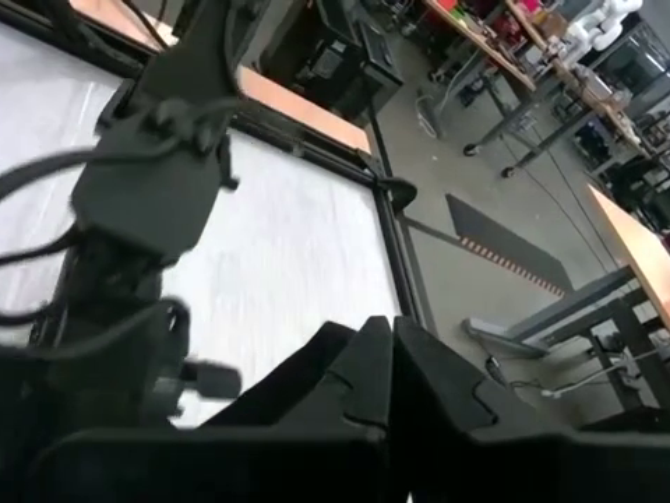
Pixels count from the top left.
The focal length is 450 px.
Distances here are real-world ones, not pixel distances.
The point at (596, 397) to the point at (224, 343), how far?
272 cm
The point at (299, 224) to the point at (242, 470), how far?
59 cm
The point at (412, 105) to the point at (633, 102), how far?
244 cm
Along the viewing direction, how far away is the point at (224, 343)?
46 cm
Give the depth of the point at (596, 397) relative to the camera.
251 cm
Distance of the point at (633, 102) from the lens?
397 cm
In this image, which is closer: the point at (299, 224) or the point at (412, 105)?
The point at (299, 224)
